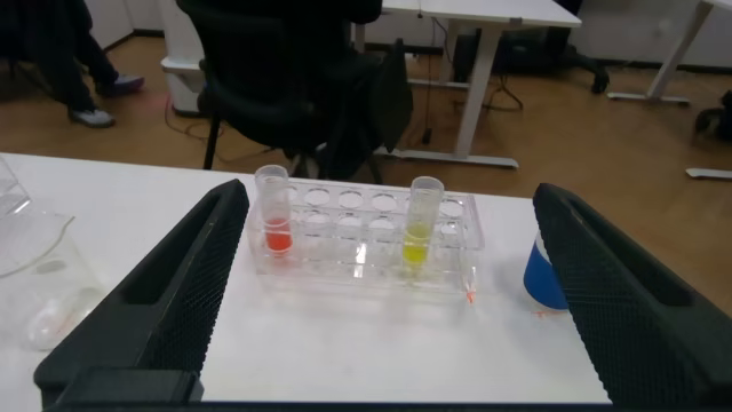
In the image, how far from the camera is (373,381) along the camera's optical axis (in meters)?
0.33

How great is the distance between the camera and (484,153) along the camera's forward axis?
1928 millimetres

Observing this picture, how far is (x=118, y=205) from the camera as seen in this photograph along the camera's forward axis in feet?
1.58

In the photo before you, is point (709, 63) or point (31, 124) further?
point (709, 63)

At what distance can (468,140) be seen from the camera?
5.745 feet

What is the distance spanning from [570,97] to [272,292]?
2.73 metres

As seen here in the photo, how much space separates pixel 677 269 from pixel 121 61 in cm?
349.6

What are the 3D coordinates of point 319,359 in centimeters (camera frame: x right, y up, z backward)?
(-4.0, -13.7, -33.9)

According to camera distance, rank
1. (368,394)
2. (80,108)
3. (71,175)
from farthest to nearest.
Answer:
(80,108)
(71,175)
(368,394)

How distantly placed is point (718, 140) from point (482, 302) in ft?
8.74

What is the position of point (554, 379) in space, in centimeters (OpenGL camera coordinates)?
(17.3, -15.3, -33.3)

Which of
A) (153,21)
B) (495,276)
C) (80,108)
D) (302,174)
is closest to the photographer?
(495,276)

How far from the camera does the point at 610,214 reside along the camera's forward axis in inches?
63.12

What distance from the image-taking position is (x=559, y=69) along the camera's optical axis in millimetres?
2891

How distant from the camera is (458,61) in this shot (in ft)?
8.52

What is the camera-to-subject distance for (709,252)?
145.8 cm

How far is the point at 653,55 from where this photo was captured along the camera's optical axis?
9.575 ft

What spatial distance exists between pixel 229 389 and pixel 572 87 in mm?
3015

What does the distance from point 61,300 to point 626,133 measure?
263.3 cm

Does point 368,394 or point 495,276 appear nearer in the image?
point 368,394

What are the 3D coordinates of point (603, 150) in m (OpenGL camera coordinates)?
(1.307, 0.325, -2.005)

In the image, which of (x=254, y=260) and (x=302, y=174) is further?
(x=302, y=174)

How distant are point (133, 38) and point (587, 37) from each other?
12.093 feet
